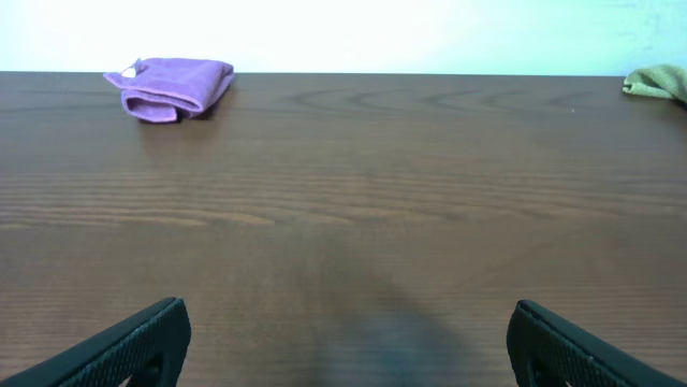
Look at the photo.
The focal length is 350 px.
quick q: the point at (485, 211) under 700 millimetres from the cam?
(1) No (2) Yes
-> 2
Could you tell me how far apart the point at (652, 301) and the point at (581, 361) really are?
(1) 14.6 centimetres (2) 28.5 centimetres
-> 2
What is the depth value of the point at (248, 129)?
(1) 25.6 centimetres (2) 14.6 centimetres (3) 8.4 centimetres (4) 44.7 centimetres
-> 4
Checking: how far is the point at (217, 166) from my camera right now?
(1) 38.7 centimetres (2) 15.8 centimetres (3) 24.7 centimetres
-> 1
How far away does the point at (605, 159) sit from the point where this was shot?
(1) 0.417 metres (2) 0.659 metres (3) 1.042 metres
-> 1
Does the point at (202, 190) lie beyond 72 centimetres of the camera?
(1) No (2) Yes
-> 1
